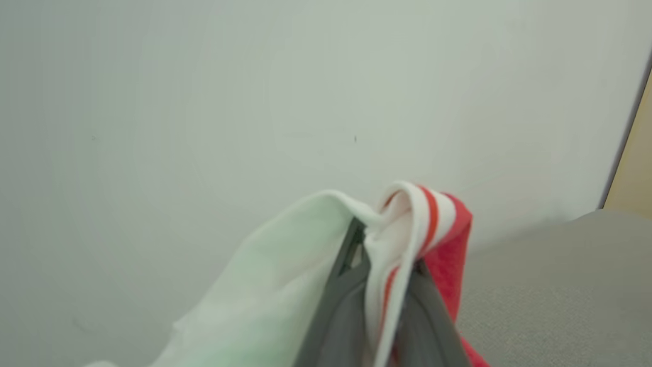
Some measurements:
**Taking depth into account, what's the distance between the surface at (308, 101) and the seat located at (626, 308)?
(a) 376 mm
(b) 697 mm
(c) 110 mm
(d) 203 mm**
b

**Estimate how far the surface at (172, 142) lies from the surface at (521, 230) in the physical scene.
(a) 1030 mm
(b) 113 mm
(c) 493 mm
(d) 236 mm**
a

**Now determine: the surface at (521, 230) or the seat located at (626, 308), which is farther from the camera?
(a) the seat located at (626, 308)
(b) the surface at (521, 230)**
b

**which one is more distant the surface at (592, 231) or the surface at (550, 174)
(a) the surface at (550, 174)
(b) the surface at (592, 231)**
a

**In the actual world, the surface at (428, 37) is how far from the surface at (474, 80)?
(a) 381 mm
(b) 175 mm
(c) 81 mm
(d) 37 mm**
b

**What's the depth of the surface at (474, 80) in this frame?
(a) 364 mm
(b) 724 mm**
b

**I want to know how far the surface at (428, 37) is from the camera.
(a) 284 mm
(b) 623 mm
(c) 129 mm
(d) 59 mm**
b

